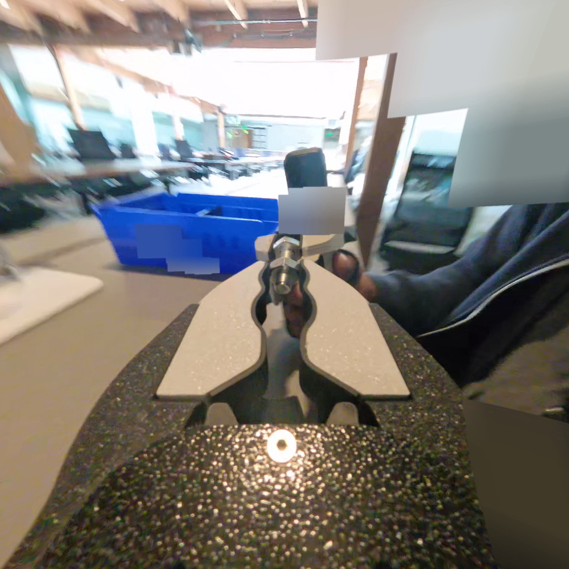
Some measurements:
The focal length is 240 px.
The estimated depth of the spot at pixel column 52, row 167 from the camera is 1.75 m.
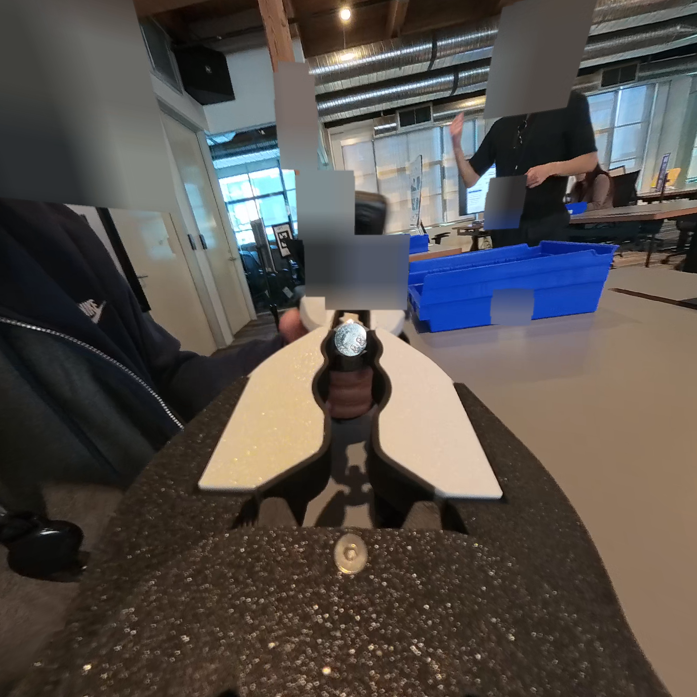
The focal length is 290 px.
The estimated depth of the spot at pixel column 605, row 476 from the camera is 0.20 m.
